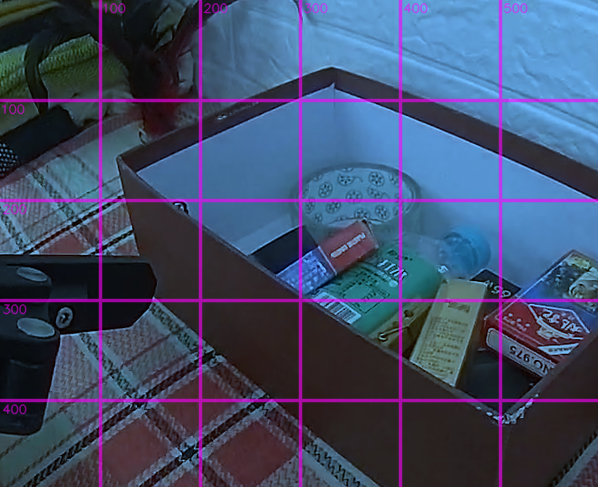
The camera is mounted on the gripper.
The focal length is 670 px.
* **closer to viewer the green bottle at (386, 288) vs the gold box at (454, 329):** the gold box
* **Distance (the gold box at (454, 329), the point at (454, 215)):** 0.163 m
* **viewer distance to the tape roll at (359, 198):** 0.469 m
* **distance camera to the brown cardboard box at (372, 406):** 0.290 m
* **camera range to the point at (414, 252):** 0.385 m
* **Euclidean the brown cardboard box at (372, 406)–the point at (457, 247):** 0.164 m
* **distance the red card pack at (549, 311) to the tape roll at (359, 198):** 0.178 m
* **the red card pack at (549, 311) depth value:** 0.328 m
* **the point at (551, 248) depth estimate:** 0.398 m
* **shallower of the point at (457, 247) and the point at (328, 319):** the point at (328, 319)
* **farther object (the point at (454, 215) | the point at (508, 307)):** the point at (454, 215)
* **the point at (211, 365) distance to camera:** 0.408 m
